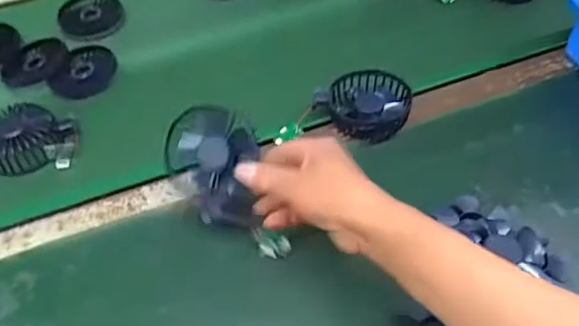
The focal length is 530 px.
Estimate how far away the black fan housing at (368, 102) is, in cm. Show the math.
Endpoints: (311, 105), (411, 105)
Real size: about 11.0 cm
Size in pixels = 411 - 311 = 100 px
Depth = focal length * real size / size in pixels = 530 * 11.0 / 100 = 58.3 cm
